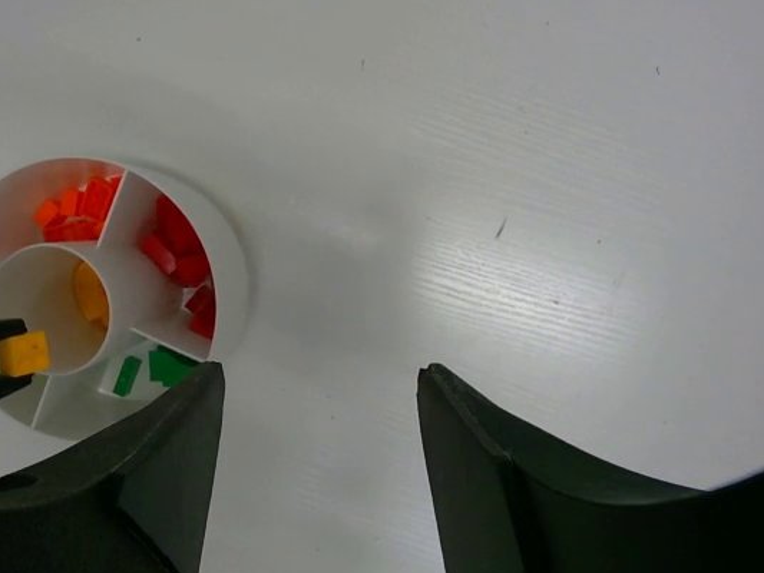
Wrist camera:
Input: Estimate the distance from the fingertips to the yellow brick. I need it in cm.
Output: Roughly 14.6 cm
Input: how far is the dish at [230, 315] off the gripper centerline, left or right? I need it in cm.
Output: Left by 5.0 cm
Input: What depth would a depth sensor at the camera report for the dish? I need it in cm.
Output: Roughly 30.4 cm
